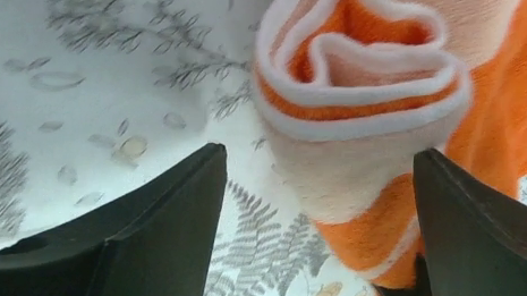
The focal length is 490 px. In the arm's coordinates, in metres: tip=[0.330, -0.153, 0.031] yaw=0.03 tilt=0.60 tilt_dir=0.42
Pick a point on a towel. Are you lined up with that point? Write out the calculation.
Towel: at (500, 7)
Spot straight below the gripper: (319, 155)
Gap right in the image ≈ 0.065 m
Gap up in the image ≈ 0.033 m
Image right, in the arm's axes = (cos(yaw), sin(yaw)) = (cos(0.03), sin(0.03)) = (1.000, 0.030)
Image up, in the arm's axes = (-sin(yaw), cos(yaw)) = (-0.030, 1.000)
Move = gap right × image right + gap up × image up = 0.065 × (1.000, 0.030) + 0.033 × (-0.030, 1.000) = (0.064, 0.035) m
Goal = tip + move = (0.330, -0.153) + (0.064, 0.035) = (0.394, -0.118) m
Length of the move = √(0.064² + 0.035²) = 0.073 m
Lined up (within 0.02 m)? 0.073 ≥ 0.02, so no
